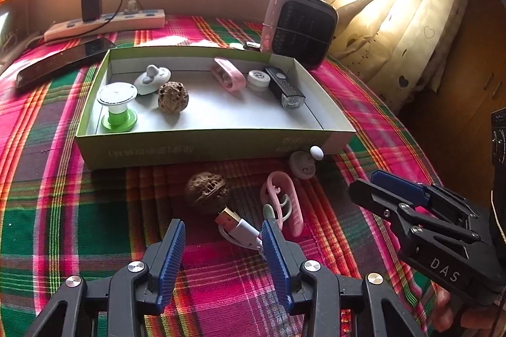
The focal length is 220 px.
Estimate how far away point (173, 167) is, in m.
0.16
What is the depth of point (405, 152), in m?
0.27
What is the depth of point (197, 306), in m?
0.11
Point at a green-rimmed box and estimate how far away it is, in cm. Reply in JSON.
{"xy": [200, 130], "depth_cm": 14.0}
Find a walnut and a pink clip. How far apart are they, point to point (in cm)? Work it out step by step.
Walnut: at (205, 192), depth ~ 13.1 cm
Pink clip: at (223, 70), depth ~ 23.3 cm
Offset in the image plane ~ 12.7 cm
Depth offset = 23.3 - 13.1 = 10.2 cm
Straight-line distance = sqrt(offset in the image plane**2 + depth offset**2) = sqrt(12.7**2 + 10.2**2) = 16.3 cm
